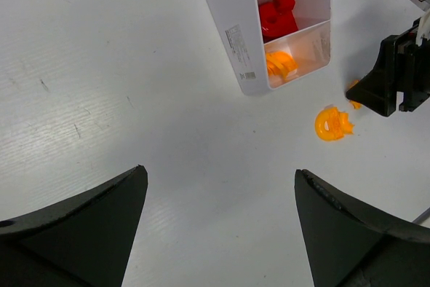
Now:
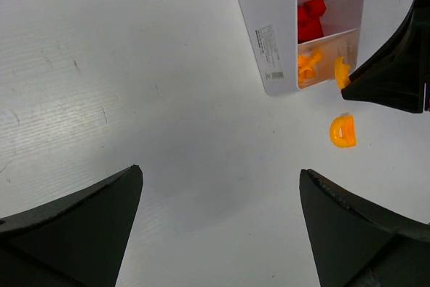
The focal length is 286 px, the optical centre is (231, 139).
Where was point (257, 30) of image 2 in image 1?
[226, 31]
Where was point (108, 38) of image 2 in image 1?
[73, 53]
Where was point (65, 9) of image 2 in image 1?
[26, 29]
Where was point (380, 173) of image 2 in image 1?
[371, 164]
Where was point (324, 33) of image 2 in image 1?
[297, 27]
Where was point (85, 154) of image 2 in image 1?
[61, 172]
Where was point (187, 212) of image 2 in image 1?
[170, 220]
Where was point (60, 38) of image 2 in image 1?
[23, 58]
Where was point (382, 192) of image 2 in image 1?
[374, 183]
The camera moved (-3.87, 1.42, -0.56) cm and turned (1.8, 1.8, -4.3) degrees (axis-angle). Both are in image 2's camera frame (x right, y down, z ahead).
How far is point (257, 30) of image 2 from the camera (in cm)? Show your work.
Match in image 1: (226, 31)
Lens distortion: small
With the camera's turn undone = (226, 31) rotated by (-1.8, -1.8, 4.3) degrees = (225, 41)
Shift in x = 225 - 257 = -32 px
Pixels from centre = 225 - 231 = -6 px
Depth = (focal length * move right - pixels from centre * move ahead) / shift = (286 * (-3.87) - (-6) * (-0.56)) / (-32) = (-1106.82 - 3.36) / (-32) = -1110.18 / (-32) = 34.7 cm
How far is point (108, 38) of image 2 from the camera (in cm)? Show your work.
Match in image 1: (73, 53)
Lens distortion: small
With the camera's turn undone = (73, 53) rotated by (-1.8, -1.8, 4.3) degrees = (69, 49)
Shift in x = 69 - 108 = -39 px
Pixels from centre = 69 - 231 = -162 px
Depth = (focal length * move right - pixels from centre * move ahead) / shift = (286 * (-3.87) - (-162) * (-0.56)) / (-39) = (-1106.82 - 90.72) / (-39) = -1197.54 / (-39) = 30.7 cm
